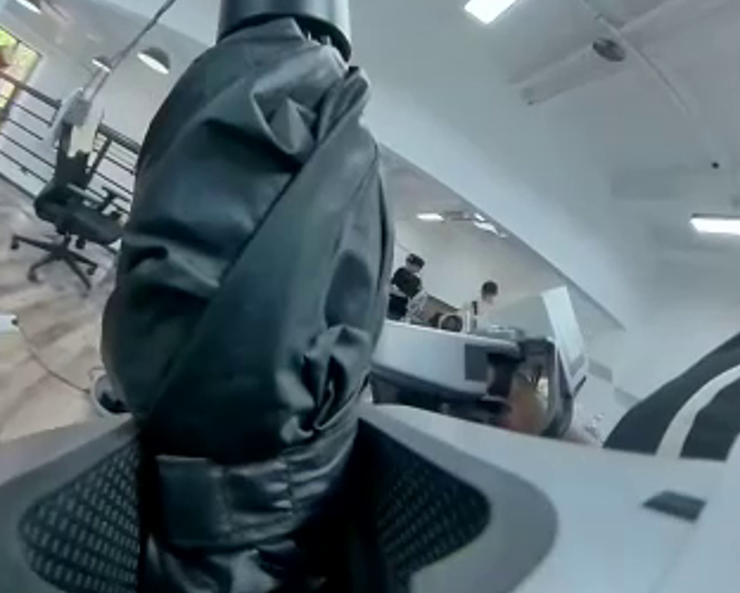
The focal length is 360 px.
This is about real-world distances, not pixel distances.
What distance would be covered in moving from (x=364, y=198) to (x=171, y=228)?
0.044 metres

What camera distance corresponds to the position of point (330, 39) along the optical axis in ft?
0.272

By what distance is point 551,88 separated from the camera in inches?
127.35

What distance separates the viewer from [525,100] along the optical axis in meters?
3.418

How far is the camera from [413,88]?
10.551ft

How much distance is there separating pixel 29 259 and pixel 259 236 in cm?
271.1

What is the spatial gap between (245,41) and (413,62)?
3731mm

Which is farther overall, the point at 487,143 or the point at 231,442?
the point at 487,143

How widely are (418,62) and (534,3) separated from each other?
3.825 ft

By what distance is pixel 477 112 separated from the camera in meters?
3.418

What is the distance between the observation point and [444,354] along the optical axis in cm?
19.5

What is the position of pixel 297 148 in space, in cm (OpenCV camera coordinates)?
(-1.4, -3.1, 7.0)

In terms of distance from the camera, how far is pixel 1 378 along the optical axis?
35.95 inches

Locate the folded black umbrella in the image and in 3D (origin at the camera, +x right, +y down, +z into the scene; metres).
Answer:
(245,250), at (-0.024, -0.009, 0.067)

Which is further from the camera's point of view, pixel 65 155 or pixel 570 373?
pixel 65 155

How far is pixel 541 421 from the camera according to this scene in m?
0.230

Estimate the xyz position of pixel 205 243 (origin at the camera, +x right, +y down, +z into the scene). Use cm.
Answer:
(-3.3, -1.0, 6.6)
